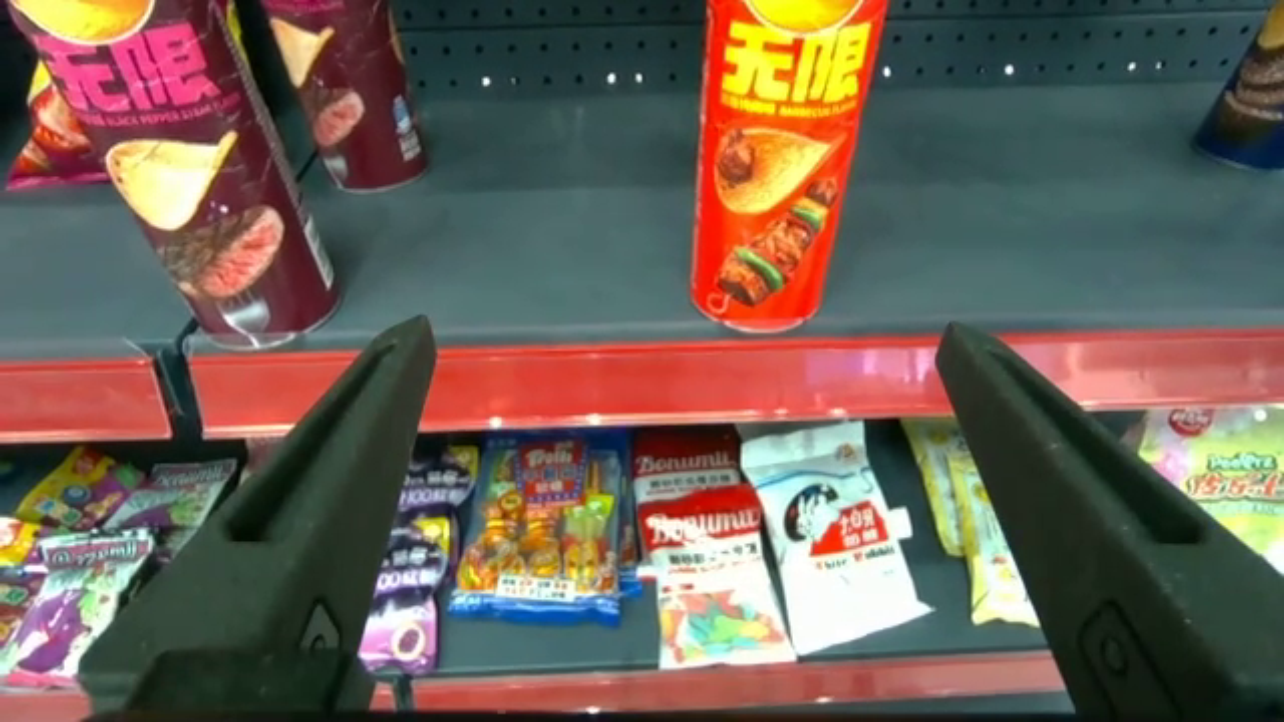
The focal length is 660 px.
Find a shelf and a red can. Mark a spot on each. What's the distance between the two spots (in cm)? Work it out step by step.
Shelf: pixel (542, 253), depth ≈ 35.5 cm
Red can: pixel (789, 163), depth ≈ 24.8 cm
Difference in the image plane ≈ 11.0 cm
Depth difference = 35.5 − 24.8 = 10.7 cm
Total distance = √(difference in the image plane² + depth difference²) = √(11.0² + 10.7²) = 15.3 cm
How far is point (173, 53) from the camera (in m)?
0.23
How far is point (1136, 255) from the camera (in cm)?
35.5
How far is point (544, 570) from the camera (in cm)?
62.1
